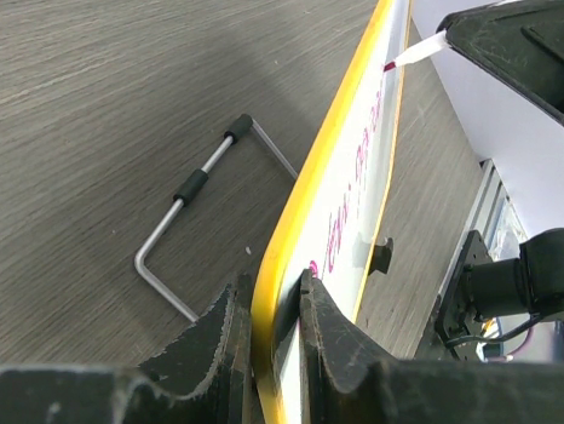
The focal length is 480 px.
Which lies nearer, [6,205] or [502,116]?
[6,205]

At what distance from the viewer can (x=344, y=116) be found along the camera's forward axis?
6.40 inches

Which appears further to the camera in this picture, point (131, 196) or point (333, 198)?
point (131, 196)

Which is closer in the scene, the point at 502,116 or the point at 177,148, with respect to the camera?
the point at 177,148

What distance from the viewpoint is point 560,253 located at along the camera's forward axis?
461mm

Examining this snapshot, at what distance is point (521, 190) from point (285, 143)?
21.73 inches

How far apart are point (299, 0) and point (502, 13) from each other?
27.3 centimetres

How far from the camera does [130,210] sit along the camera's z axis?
26.1 cm

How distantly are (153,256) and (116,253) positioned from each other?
0.02 meters

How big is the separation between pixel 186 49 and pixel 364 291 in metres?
0.24

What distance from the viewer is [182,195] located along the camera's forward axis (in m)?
0.29

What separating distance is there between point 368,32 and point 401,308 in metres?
0.30

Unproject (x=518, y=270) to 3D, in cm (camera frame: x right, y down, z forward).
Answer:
(24.9, 6.2, 49.4)

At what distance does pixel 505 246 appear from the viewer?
0.71 meters

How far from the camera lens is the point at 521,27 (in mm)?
233

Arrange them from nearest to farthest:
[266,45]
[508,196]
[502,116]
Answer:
1. [266,45]
2. [502,116]
3. [508,196]

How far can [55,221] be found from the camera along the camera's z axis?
0.23 metres

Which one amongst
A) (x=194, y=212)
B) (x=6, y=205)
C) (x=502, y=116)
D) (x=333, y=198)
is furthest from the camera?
(x=502, y=116)

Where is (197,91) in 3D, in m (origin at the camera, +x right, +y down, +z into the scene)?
(-0.057, -0.082, 0.327)

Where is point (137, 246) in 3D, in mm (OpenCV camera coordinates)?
(-79, 19, 258)

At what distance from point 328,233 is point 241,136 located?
0.19 metres

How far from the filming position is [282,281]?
0.12m

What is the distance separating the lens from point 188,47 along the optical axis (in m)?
0.33
